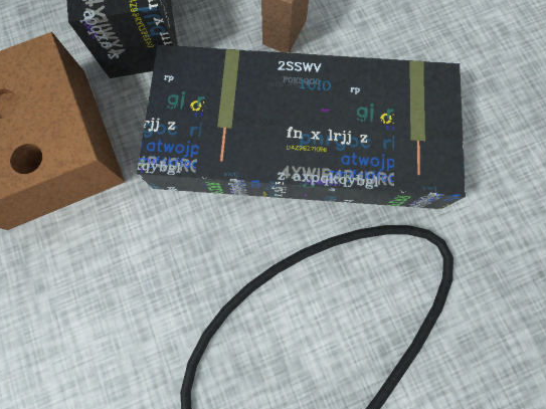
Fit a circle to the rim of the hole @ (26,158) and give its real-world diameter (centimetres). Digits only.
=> 1.8
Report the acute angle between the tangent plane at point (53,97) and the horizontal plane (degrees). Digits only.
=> 0
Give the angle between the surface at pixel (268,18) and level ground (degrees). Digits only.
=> 90
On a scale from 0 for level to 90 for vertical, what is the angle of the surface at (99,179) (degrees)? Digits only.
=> 90
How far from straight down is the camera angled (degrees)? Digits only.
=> 13
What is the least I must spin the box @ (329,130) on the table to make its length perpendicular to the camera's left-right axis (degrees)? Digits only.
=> 88
